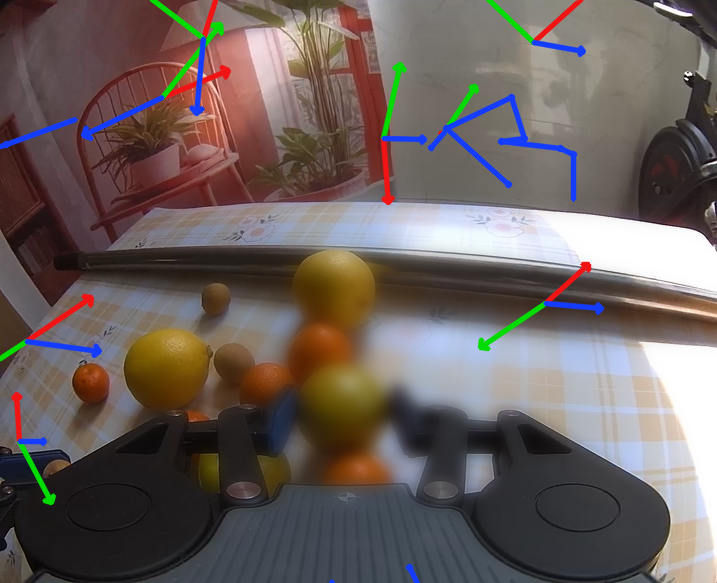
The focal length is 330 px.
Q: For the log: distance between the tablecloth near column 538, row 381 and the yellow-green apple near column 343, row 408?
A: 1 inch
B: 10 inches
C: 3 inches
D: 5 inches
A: D: 5 inches
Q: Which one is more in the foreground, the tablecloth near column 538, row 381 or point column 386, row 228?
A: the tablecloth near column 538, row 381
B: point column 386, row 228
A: A: the tablecloth near column 538, row 381
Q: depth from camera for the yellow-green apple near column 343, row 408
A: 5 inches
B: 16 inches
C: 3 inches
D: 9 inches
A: A: 5 inches
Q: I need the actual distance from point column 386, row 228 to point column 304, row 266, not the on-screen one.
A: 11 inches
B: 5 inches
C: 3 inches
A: B: 5 inches
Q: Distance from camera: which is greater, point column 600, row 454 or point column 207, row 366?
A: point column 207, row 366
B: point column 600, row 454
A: A: point column 207, row 366
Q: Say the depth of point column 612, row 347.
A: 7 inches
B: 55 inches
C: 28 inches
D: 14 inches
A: A: 7 inches
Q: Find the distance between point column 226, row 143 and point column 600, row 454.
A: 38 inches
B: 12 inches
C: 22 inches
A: A: 38 inches
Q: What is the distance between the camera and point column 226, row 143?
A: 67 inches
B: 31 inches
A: B: 31 inches
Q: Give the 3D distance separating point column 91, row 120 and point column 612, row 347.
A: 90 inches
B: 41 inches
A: B: 41 inches
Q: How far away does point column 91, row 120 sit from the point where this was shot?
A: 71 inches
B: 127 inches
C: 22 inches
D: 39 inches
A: C: 22 inches
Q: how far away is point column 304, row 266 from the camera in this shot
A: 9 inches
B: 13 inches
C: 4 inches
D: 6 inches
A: A: 9 inches
